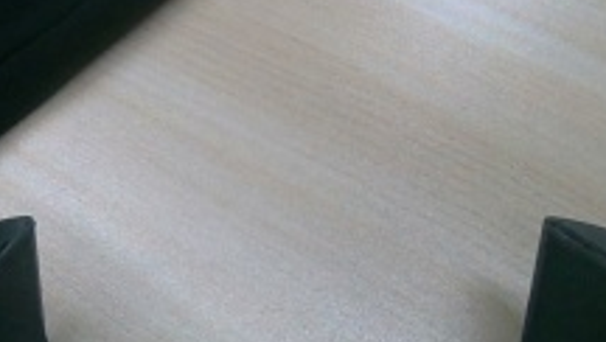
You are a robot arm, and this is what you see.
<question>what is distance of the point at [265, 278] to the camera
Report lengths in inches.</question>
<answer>Approximately 4.5 in.</answer>
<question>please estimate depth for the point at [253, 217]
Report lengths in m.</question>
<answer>Approximately 0.120 m.</answer>
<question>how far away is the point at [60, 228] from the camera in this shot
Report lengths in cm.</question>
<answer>Approximately 11.4 cm.</answer>
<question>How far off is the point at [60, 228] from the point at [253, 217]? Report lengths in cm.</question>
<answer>Approximately 3.8 cm.</answer>
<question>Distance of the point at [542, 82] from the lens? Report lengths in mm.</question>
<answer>Approximately 145 mm.</answer>
